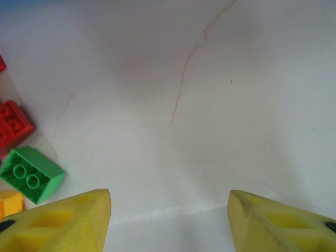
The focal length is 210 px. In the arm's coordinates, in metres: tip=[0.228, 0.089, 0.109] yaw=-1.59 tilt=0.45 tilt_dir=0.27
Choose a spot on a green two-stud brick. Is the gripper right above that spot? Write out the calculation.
Green two-stud brick: pixel (31, 174)
Where the gripper would land: (183, 159)
Offset right in the picture: about -0.139 m
Offset up in the picture: about -0.016 m
Picture right, in the arm's axes = (cos(yaw), sin(yaw)) = (cos(-1.59), sin(-1.59)) = (-0.019, -1.000)
Picture up, in the arm's axes = (-sin(yaw), cos(yaw)) = (1.000, -0.019)
Move = offset right * picture right + offset up * picture up = -0.139 * (-0.019, -1.000) + (-0.016) * (1.000, -0.019) = (-0.013, 0.139) m
New position = tip + move = (0.228, 0.089) + (-0.013, 0.139) = (0.215, 0.228) m
Length of the move = sqrt((-0.013)^2 + 0.139^2) = 0.140 m
Lined up (within 0.02 m)? 0.140 >= 0.02, so no
